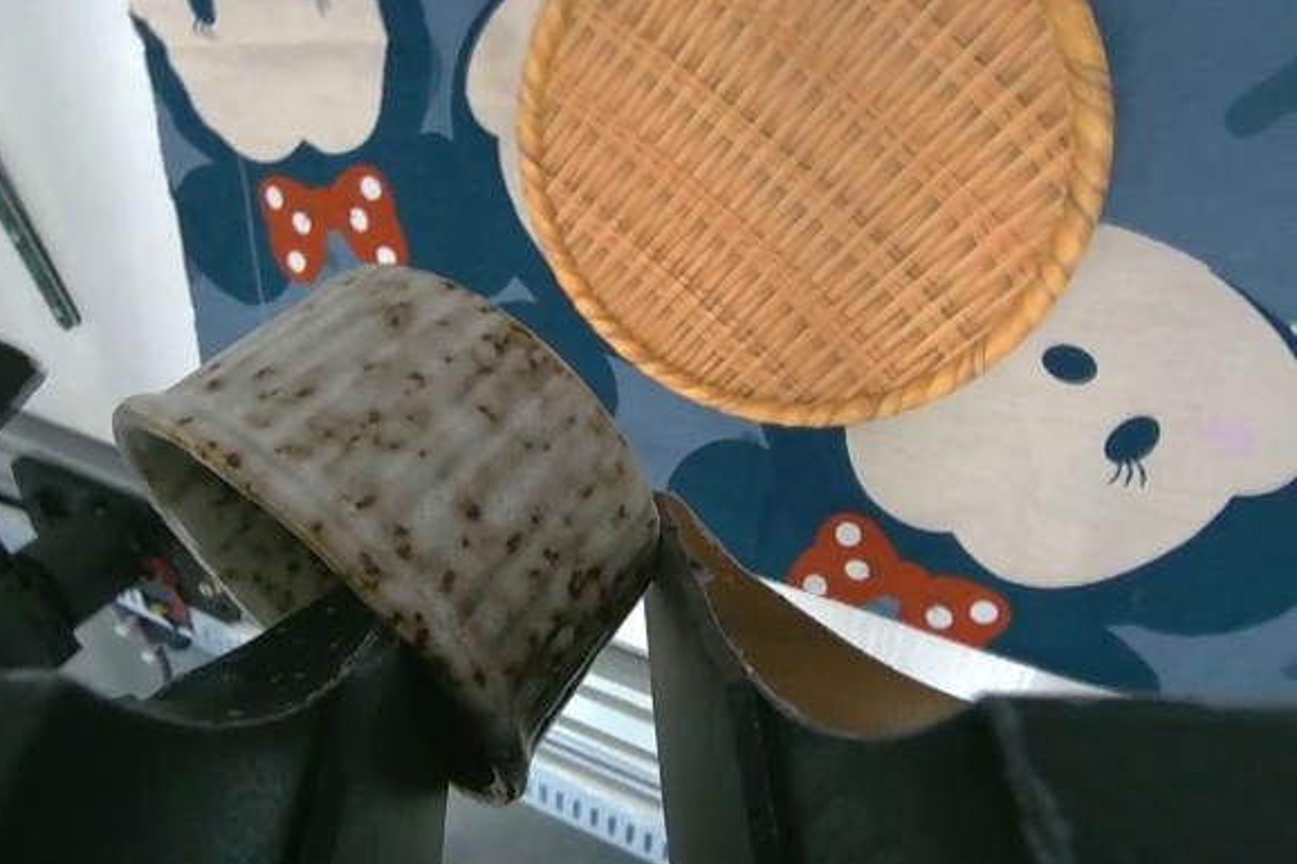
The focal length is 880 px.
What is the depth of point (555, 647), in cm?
10.6
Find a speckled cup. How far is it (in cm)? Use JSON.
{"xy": [400, 465], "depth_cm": 9.5}
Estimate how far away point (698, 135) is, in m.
0.287
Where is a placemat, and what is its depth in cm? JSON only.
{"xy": [1250, 19], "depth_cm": 21.8}
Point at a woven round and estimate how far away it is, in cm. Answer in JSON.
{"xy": [817, 117], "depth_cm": 26.9}
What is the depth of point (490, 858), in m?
0.573
